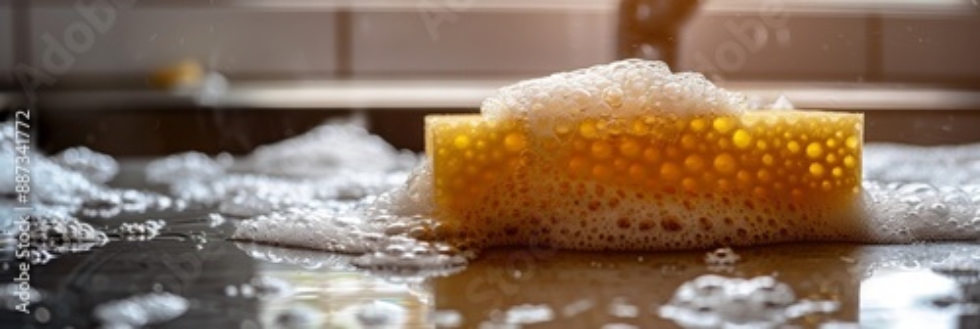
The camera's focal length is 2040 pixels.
The yellow sponge @ (641, 169) to point (775, 34), how far in cm? Digits only.

21.9

Is the gap between the camera and the yellow sponge @ (641, 169) smaller than 120 cm?

yes

50 cm — is point (918, 32) closer than that to the camera?

no

Point (749, 216): more than 120 cm from the lens or not?

no

which is nearer, point (543, 116) or point (775, 34)

point (543, 116)

Now find how far point (543, 116) is from point (918, 32). Give it in cm. Digits only.

25.4

